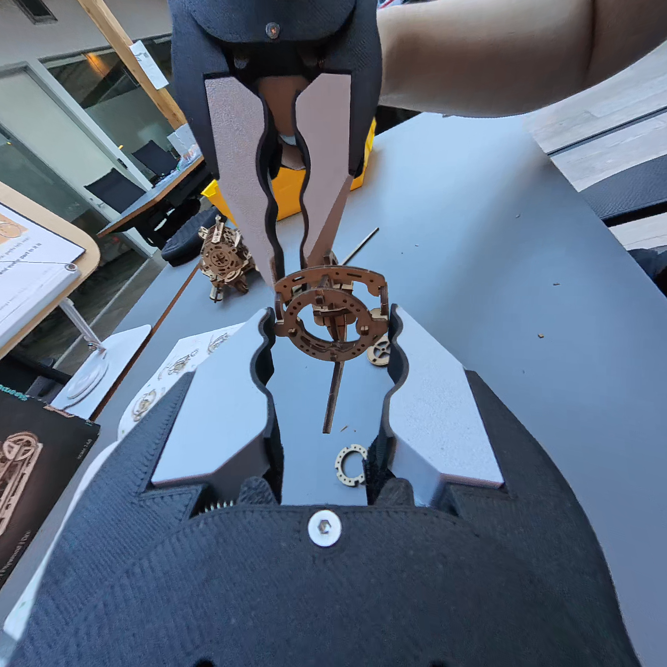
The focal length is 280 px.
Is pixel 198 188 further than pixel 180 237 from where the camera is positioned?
Yes

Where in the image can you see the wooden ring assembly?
[330,324]

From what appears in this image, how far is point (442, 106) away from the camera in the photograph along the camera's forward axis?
0.25 metres

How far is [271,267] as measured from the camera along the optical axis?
14.1 cm

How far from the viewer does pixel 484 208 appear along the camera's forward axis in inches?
11.33

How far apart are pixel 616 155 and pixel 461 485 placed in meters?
1.90

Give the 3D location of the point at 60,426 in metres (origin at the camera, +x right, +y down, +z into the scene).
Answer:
(-0.312, 0.106, 0.320)

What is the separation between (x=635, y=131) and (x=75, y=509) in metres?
2.12

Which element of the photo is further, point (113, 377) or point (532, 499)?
point (113, 377)

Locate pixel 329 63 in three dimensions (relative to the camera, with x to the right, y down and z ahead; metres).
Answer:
(-0.002, -0.119, 0.123)

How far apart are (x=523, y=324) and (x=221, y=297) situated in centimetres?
37.5

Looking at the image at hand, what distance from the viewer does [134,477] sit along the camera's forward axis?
62 millimetres

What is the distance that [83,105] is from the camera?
4.10 metres

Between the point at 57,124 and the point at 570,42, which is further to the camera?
the point at 57,124

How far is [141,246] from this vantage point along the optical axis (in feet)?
14.49

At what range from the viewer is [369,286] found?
0.12 m

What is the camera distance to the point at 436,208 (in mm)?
327

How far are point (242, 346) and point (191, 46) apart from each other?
13.4cm
